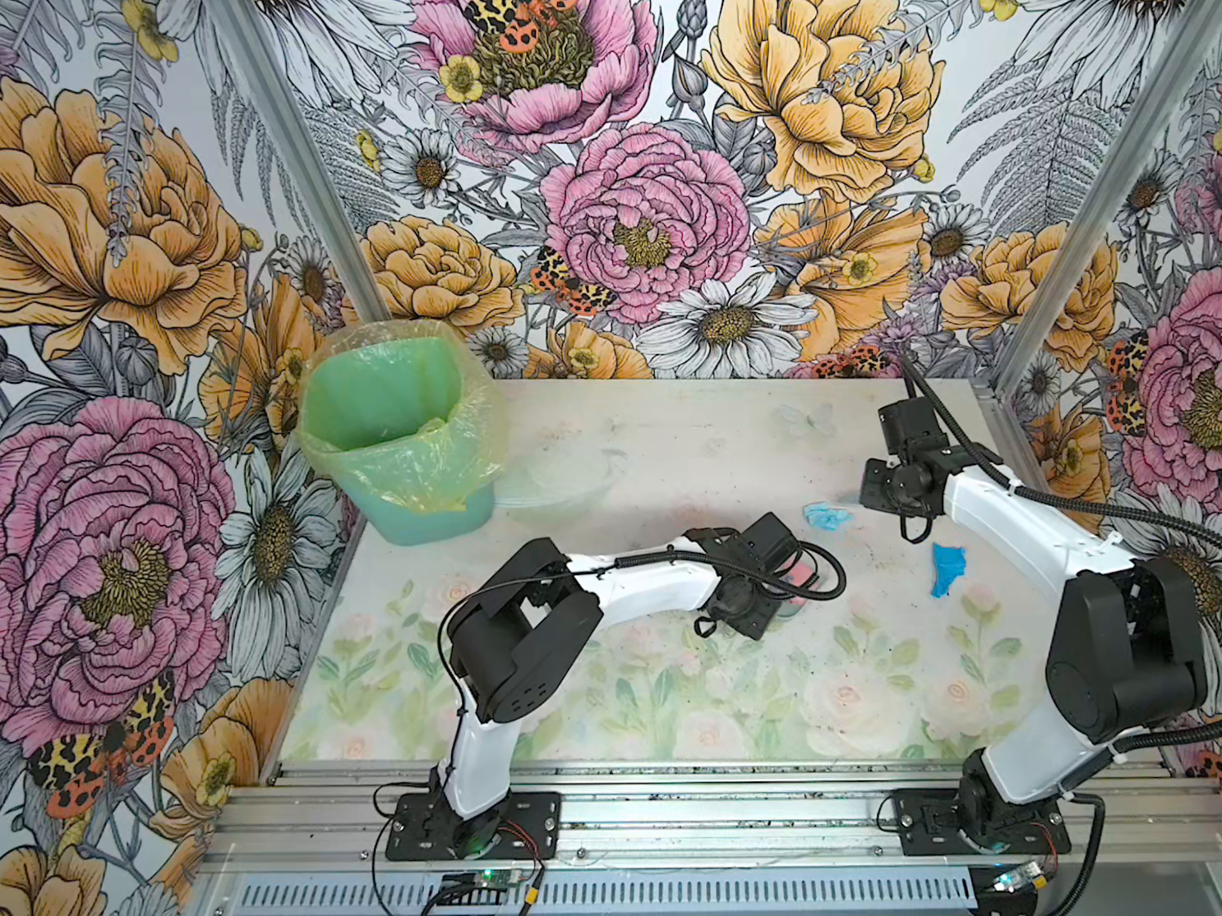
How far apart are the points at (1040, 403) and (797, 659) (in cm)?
69.1
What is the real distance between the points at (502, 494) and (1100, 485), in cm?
98.2
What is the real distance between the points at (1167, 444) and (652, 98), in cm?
86.3
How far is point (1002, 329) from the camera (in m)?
1.194
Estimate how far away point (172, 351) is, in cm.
68.5
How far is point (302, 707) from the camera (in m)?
0.832
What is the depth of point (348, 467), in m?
0.791
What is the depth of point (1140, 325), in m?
0.921
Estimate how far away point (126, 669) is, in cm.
63.0
